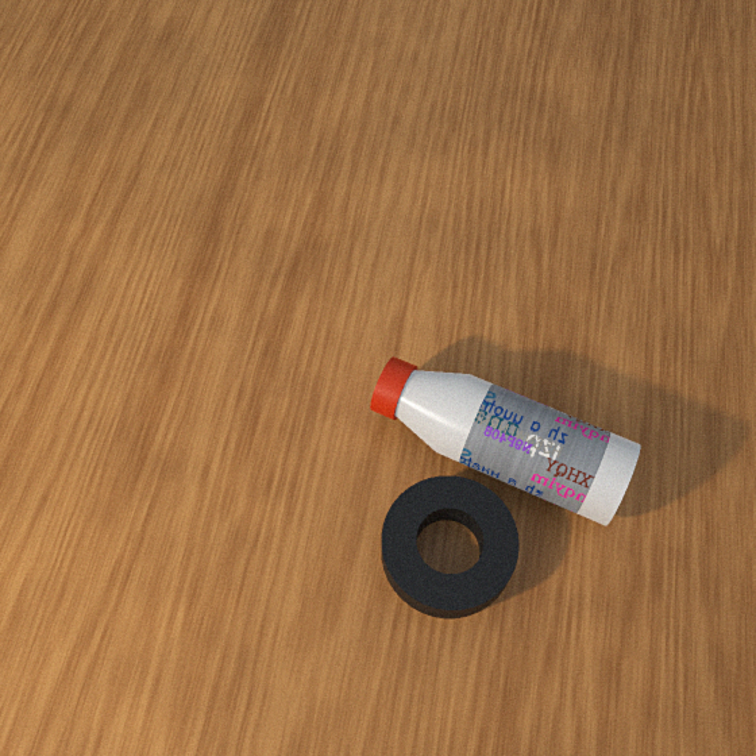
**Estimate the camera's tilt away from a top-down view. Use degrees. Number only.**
27

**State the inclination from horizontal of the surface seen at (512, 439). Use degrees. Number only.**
26

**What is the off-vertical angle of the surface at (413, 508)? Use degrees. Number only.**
90

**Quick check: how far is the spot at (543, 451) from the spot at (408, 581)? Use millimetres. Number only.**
87

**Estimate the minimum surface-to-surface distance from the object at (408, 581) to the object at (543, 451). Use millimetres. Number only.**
6

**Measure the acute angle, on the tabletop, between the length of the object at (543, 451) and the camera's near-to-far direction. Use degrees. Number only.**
65

